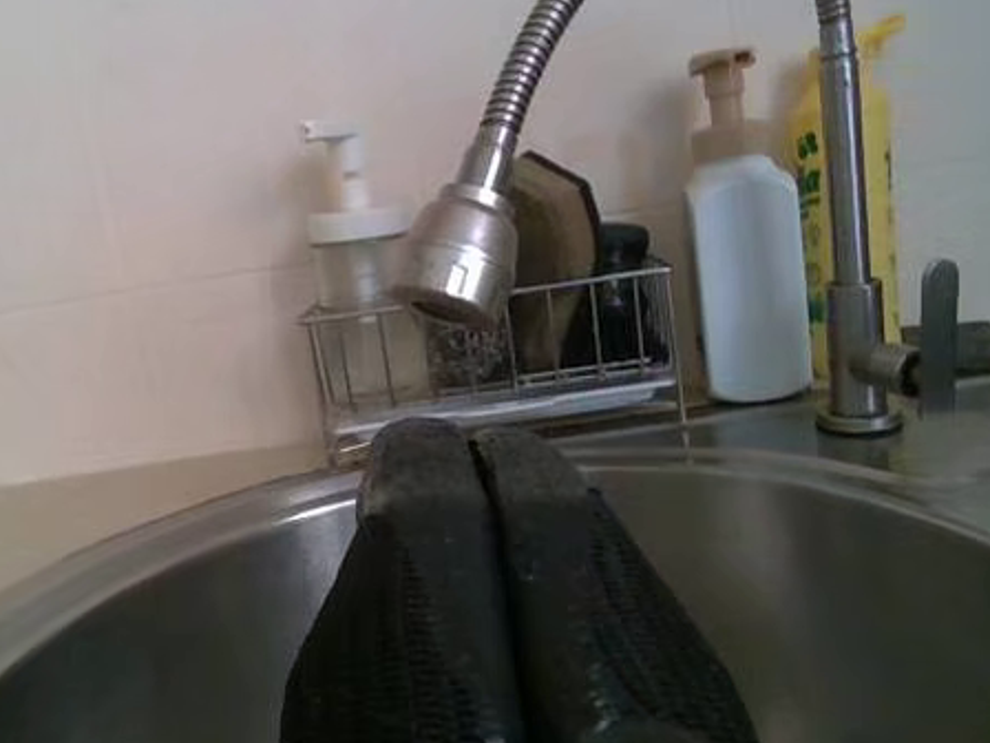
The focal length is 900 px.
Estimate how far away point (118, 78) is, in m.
0.531
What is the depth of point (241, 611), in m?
0.425
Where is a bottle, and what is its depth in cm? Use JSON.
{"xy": [745, 224], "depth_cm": 46.9}
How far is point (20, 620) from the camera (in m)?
0.369
